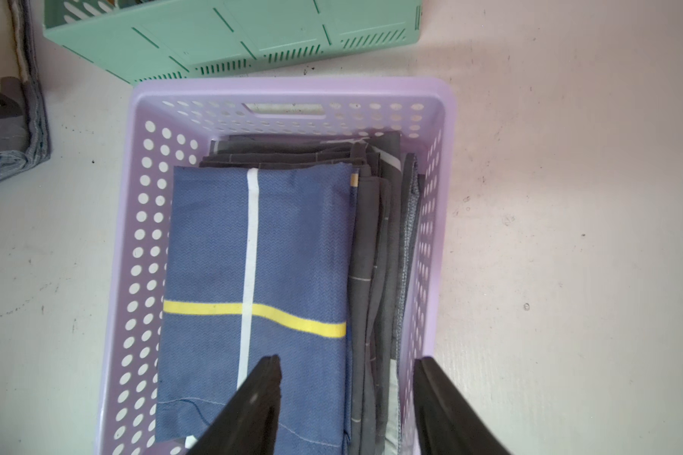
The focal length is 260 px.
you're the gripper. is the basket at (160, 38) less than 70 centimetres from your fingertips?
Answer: yes
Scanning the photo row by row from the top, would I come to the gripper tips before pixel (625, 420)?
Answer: yes
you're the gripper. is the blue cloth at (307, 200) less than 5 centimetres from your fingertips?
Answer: no
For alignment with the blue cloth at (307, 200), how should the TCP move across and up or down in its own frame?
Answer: left: 3.4 centimetres, then up: 2.5 centimetres
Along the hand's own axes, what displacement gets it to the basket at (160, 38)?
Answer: left: 18.3 centimetres, then up: 12.9 centimetres, then forward: 22.1 centimetres
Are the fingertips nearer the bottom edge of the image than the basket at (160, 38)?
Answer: yes
